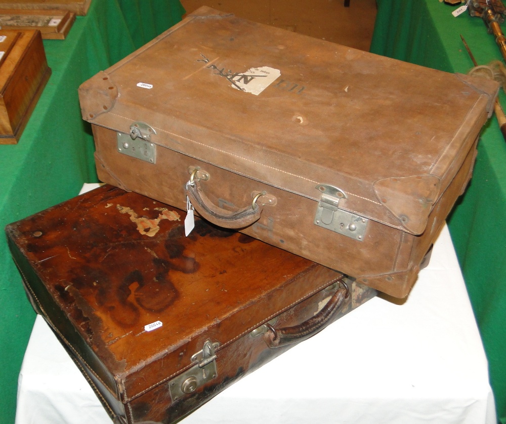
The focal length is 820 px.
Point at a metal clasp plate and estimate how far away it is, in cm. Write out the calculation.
Position in the image: (196, 372)
Opposite edges: (172, 399), (218, 343)
Span in pixels = √((218 − 172)² + (399 − 343)²) = 72 px
Real span ≈ 10.4 cm
Depth = focal length × real span / span in pixels = 820 × 10.4 / 72 = 118.4 cm
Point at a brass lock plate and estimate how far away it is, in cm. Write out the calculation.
Position in the image: (341, 222)
Opposite edges: (315, 214), (365, 230)
Span in pixels = √((365 − 315)² + (230 − 214)²) = 52 px
Real span ≈ 7.5 cm
Depth = focal length × real span / span in pixels = 820 × 7.5 / 52 = 118.3 cm
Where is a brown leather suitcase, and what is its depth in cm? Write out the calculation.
Position in the image: (292, 141)
Opposite edges: (79, 89), (465, 183)
Span in pixels = √((465 − 79)² + (183 − 89)²) = 397 px
Real span ≈ 60.8 cm
Depth = focal length × real span / span in pixels = 820 × 60.8 / 397 = 125.6 cm
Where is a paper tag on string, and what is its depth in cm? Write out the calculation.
Position in the image: (189, 218)
Opposite edges: (187, 236), (189, 198)
Span in pixels = √((189 − 187)² + (236 − 198)²) = 38 px
Real span ≈ 6.0 cm
Depth = focal length × real span / span in pixels = 820 × 6.0 / 38 = 129.5 cm
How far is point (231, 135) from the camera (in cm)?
121.6
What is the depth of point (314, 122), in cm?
124.5
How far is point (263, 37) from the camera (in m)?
1.451
